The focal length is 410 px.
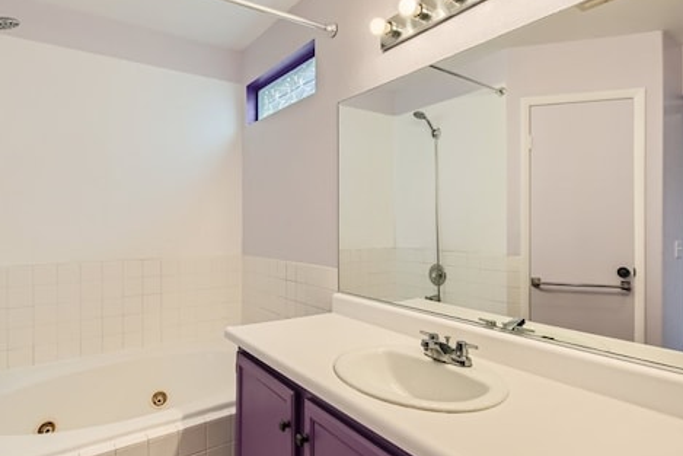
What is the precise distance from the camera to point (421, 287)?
1.69m

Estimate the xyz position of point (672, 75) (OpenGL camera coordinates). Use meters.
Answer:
(0.83, 0.39, -1.07)

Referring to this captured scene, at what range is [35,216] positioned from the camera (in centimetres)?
226

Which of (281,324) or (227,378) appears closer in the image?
(281,324)

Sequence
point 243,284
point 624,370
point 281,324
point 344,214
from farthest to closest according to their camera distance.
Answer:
point 243,284, point 344,214, point 281,324, point 624,370

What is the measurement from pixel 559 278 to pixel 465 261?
1.11 ft

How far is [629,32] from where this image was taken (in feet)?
3.60

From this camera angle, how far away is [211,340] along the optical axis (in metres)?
2.82

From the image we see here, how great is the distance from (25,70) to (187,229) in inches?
49.9

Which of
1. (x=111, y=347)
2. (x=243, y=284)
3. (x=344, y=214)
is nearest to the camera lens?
(x=344, y=214)

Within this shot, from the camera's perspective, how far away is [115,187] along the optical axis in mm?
2506

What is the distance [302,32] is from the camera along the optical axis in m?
2.29

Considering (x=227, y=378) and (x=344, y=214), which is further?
(x=227, y=378)

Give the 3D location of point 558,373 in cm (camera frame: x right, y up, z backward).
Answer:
(58, -39, -114)

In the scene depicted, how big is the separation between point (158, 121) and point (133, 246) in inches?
32.8

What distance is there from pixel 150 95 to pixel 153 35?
1.29ft

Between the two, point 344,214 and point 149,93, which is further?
point 149,93

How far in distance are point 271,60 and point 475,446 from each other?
8.05 ft

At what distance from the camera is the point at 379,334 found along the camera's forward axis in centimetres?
164

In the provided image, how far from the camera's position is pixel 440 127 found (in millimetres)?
1687

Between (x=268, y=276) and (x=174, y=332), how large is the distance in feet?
2.48

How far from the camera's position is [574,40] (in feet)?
3.90

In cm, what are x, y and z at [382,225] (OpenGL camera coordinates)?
(19, 2, -193)
